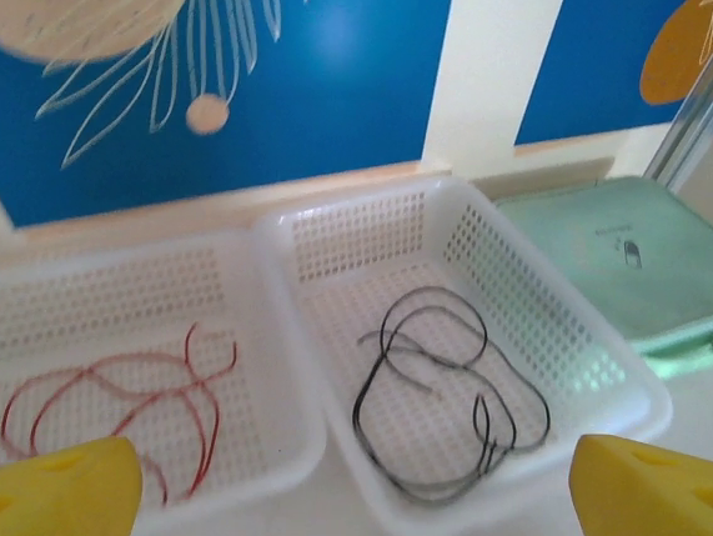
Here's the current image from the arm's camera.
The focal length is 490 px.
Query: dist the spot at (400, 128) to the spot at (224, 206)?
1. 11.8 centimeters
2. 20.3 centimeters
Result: 2
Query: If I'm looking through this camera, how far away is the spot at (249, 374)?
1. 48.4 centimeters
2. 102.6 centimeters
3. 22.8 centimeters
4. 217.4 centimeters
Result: 1
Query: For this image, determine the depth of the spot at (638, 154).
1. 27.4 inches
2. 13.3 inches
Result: 1
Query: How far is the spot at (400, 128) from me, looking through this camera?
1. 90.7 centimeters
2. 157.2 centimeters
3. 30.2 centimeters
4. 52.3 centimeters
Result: 4
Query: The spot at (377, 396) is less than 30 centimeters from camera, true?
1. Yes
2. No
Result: 2
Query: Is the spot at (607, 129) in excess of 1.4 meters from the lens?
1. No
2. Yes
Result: 1
